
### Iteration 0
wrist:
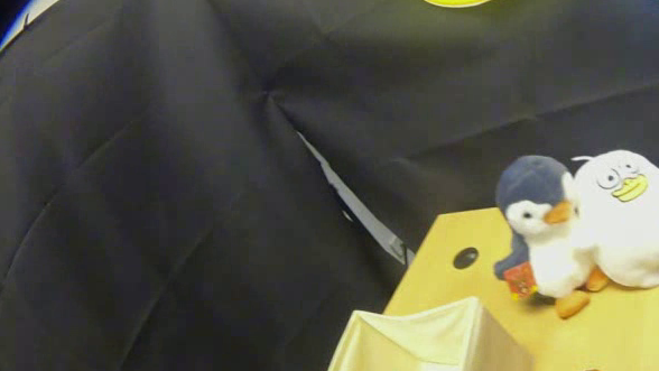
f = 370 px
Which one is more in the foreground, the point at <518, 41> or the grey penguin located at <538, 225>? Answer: the grey penguin located at <538, 225>
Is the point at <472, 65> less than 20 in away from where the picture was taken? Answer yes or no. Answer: no
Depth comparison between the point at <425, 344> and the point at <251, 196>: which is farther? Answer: the point at <251, 196>
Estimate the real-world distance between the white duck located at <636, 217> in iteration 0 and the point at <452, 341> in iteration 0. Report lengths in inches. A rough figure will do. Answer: 11 in

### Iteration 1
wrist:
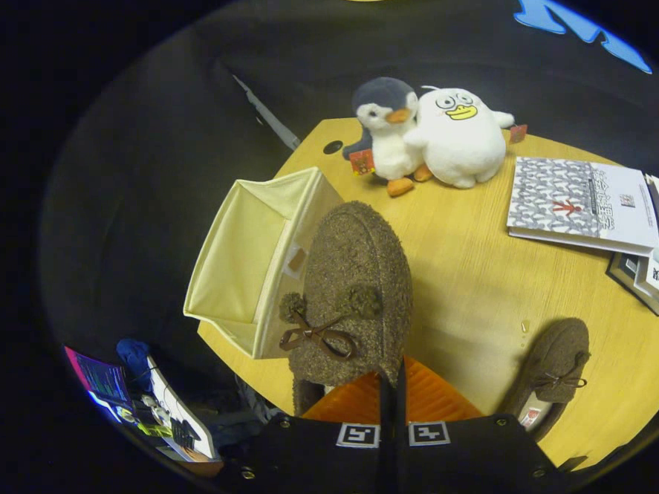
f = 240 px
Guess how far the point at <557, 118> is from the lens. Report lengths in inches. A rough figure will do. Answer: 12 in

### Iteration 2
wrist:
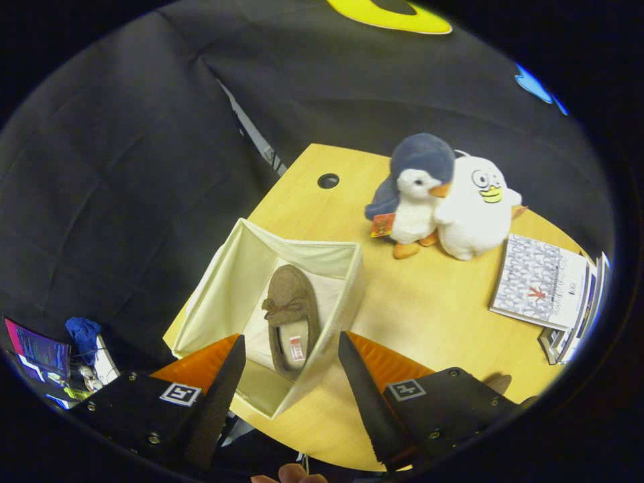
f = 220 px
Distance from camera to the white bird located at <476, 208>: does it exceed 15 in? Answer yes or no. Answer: no
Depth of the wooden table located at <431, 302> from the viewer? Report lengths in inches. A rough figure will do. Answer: 13 in
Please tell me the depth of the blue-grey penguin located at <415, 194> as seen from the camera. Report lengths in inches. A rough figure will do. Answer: 11 in
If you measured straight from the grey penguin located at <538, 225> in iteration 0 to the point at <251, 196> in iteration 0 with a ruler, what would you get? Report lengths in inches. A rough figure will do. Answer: 30 in
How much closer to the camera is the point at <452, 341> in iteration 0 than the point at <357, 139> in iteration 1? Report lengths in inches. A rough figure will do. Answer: 8 in

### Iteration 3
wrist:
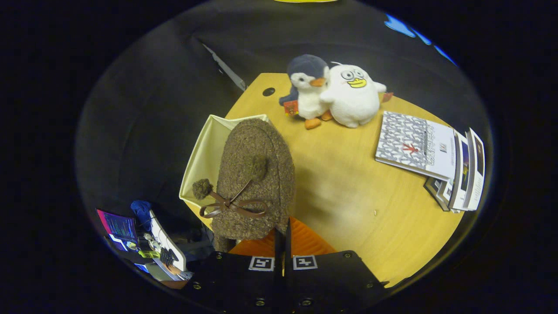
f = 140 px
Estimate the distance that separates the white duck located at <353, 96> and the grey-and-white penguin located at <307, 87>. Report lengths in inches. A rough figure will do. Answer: 4 in
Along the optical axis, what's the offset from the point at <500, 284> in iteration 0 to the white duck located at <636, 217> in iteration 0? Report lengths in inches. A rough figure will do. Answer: -9 in
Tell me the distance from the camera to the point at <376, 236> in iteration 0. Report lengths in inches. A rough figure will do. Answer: 45 in
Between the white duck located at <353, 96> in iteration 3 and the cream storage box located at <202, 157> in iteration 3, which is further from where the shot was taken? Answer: the cream storage box
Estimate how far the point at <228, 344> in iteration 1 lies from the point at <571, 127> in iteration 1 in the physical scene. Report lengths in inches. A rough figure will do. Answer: 40 in
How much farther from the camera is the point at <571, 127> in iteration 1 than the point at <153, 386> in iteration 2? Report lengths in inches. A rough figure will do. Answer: 9 in
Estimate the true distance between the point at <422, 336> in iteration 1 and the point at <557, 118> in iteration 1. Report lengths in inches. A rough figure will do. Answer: 25 in
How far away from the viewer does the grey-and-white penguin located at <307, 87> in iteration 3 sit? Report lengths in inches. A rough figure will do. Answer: 11 in
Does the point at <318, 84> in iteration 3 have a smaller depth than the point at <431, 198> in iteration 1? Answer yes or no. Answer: yes
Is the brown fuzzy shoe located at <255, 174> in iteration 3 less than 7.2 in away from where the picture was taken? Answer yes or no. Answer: yes
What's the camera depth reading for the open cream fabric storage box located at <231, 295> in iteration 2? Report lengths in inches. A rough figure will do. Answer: 13 in
